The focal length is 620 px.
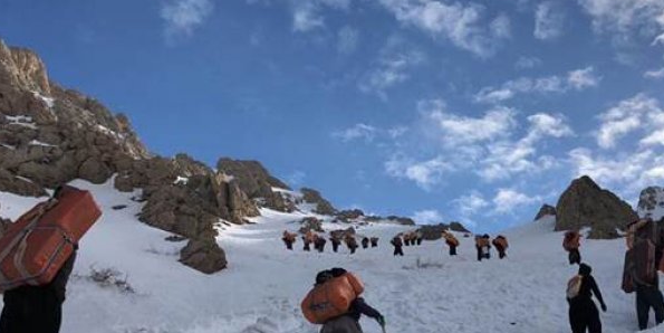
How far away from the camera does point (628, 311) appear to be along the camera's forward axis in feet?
38.9

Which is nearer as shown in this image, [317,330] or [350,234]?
[317,330]

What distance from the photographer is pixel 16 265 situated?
5864 millimetres

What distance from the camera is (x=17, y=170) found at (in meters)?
42.1

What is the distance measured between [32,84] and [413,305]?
262ft

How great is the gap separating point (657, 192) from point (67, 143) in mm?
51593

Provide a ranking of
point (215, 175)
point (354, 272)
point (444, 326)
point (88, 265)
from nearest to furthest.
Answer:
1. point (444, 326)
2. point (88, 265)
3. point (354, 272)
4. point (215, 175)

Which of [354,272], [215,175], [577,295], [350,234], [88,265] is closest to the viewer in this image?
[577,295]

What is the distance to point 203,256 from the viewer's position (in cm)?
2178

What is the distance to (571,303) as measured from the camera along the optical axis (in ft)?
32.1

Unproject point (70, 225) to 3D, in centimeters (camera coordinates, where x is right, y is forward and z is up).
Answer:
(-264, 636, -60)

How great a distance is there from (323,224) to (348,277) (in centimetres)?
7008

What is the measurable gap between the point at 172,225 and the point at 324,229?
3597cm

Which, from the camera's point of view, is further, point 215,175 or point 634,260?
point 215,175

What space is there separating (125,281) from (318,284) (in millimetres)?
7831

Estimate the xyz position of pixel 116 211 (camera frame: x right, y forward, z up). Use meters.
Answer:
(-12.24, 35.68, -2.59)

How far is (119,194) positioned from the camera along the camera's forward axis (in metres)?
41.5

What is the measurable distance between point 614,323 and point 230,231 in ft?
137

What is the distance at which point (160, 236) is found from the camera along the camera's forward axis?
1103 inches

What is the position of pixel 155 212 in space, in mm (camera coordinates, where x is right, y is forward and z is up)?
(-9362, 33255, -2479)

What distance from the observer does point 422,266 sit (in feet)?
86.1

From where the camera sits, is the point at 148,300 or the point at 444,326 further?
the point at 148,300

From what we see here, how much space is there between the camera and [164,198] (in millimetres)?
35320
